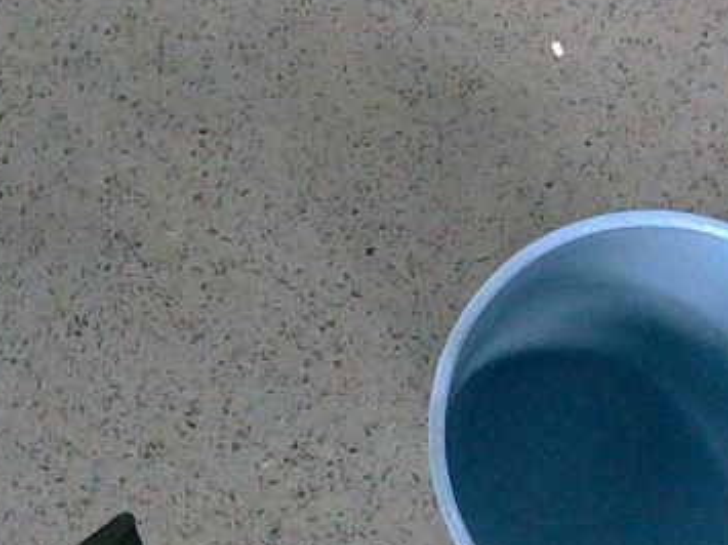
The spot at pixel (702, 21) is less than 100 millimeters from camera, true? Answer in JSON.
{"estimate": false}
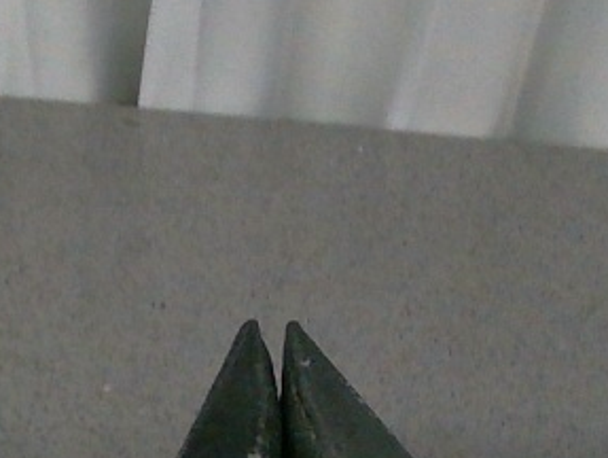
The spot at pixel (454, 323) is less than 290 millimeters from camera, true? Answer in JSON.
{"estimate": false}
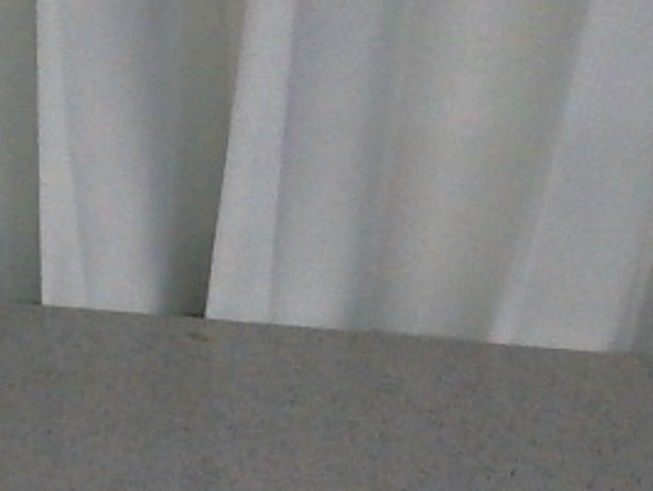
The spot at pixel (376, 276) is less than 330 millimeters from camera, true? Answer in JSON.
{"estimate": false}
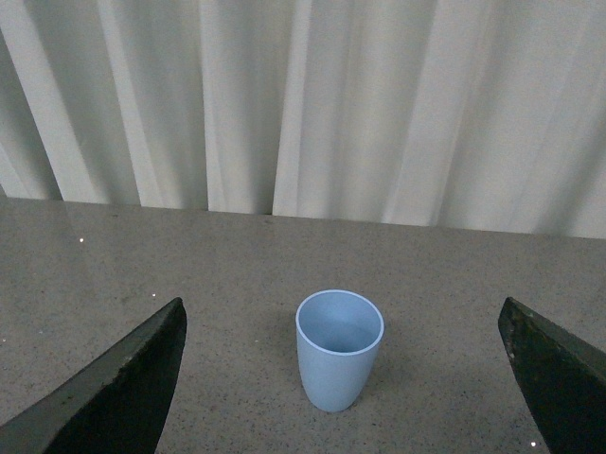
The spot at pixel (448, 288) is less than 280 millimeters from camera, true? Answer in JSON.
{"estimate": false}
